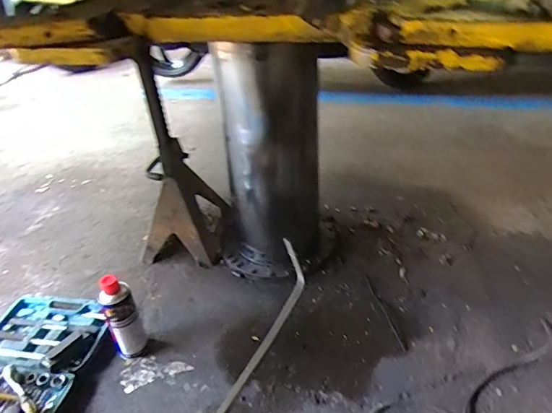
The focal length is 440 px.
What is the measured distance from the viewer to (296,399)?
872mm

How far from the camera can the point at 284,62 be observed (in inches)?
35.68

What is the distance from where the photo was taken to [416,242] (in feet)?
4.03

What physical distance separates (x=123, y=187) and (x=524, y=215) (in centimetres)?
135.9

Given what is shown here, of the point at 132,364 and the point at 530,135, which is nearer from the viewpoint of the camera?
the point at 132,364

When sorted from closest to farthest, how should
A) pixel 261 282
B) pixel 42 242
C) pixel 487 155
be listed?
pixel 261 282
pixel 42 242
pixel 487 155

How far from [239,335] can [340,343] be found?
23.3 centimetres

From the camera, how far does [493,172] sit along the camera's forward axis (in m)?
1.54

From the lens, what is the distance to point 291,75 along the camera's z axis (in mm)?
927

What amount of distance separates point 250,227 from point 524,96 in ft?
5.17

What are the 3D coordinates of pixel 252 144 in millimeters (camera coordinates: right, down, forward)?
(-59, -157, 1105)

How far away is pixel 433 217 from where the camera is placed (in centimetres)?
132.6

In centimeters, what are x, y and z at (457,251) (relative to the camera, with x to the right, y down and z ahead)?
(49.4, 12.3, 119.3)

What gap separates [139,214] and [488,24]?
1.20 meters

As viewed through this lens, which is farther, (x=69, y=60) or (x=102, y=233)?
(x=102, y=233)

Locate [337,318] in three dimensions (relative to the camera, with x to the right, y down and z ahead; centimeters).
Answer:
(14.5, 26.2, 102.9)

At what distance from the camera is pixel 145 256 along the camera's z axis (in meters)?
1.26

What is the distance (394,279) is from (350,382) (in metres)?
0.32

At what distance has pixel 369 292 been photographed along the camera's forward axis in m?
1.09

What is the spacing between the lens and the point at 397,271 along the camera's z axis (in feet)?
3.75

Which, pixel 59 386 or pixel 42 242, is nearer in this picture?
pixel 59 386

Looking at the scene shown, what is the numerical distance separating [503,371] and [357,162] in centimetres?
83.1

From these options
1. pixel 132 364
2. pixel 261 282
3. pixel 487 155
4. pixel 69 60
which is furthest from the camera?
pixel 487 155
